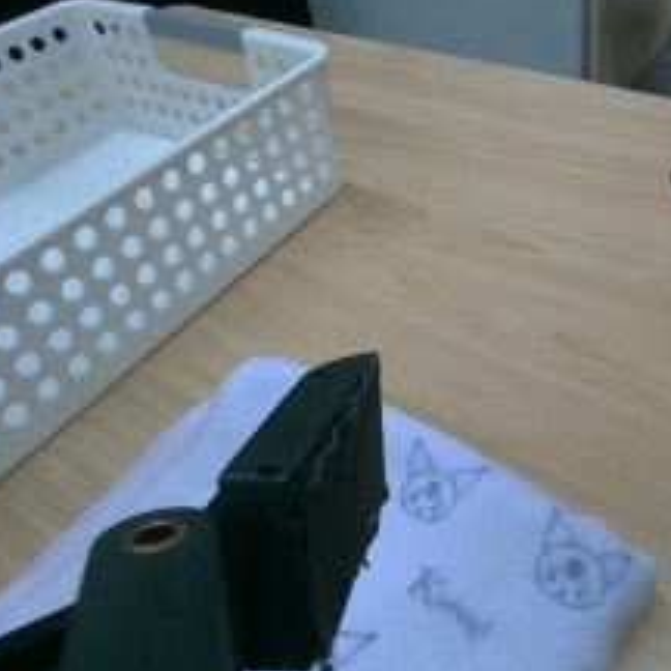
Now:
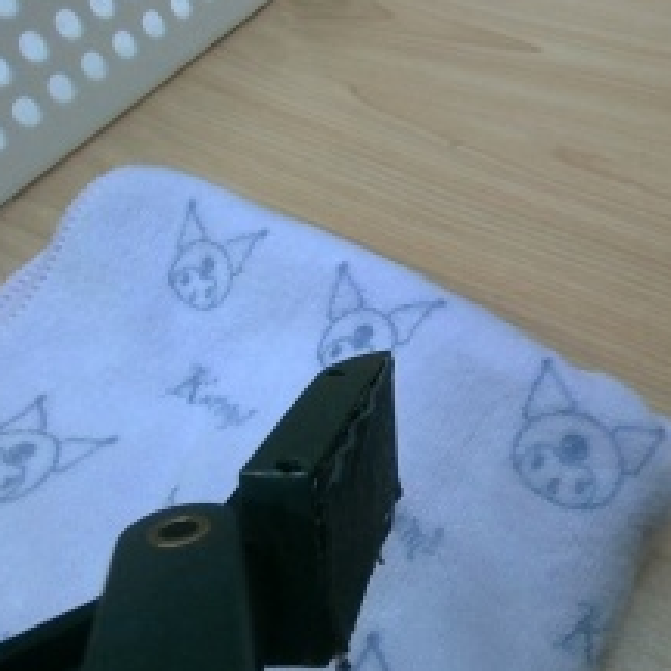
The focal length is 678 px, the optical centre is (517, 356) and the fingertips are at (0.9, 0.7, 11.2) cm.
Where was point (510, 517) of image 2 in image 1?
[534, 613]
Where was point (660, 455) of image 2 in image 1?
[629, 573]
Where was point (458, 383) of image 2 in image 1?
[500, 525]
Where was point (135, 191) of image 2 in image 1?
[265, 377]
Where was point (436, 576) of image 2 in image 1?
[488, 653]
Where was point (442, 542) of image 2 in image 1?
[491, 630]
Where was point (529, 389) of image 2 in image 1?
[546, 529]
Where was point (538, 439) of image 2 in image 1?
[552, 562]
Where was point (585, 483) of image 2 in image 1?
[582, 591]
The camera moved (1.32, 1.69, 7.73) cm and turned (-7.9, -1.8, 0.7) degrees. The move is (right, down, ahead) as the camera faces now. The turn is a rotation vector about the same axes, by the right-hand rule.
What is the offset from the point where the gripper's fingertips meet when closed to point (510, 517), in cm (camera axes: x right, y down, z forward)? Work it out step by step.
In image 1: (534, 613)
Lens distortion: small
Without the rotation = (534, 613) rotated by (7.9, 1.8, -0.7) degrees = (557, 511)
Parallax in x = 557 - 510 = 47 px
Pixels from centre = 557 - 517 = 40 px
Depth = (focal length * move right - pixels from centre * move ahead) / parallax = (678 * 1.32 - 40 * 7.73) / 47 = (894.96 - 309.2) / 47 = 585.76 / 47 = 12.5 cm
Right of the camera = (x - centre x) * depth / focal length = (510 - 517) * 12.5 / 678 = -0.1 cm
Down from the camera = (y - centre y) * depth / focal length = (517 - 356) * 12.5 / 678 = 3.0 cm
Offset = (right, down, depth) - fingertips = (-0.1, 3.0, 12.5) - (0.9, 0.7, 11.2) = (-1.0, 2.3, 1.3) cm
Would closing now pinch that exact spot? no
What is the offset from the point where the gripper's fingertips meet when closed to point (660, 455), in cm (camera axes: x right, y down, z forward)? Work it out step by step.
In image 1: (629, 573)
Lens distortion: small, but the point shifts too little to triangulate reliably
Depth ≈ 12.9 cm
Right of the camera = (x - centre x) * depth / focal length = (660 - 517) * 12.9 / 678 = 2.7 cm
Down from the camera = (y - centre y) * depth / focal length = (455 - 356) * 12.9 / 678 = 1.9 cm
Offset = (right, down, depth) - fingertips = (2.7, 1.9, 12.9) - (0.9, 0.7, 11.2) = (1.8, 1.2, 1.7) cm
Would closing now pinch that exact spot? maybe
